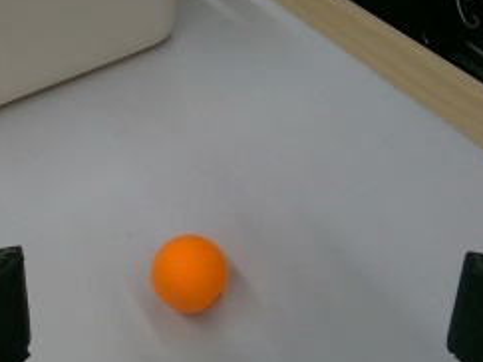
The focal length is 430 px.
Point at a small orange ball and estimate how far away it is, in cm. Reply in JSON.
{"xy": [189, 269], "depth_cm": 20.7}
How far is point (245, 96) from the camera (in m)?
0.33
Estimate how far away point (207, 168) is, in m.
0.29
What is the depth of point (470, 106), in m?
0.36
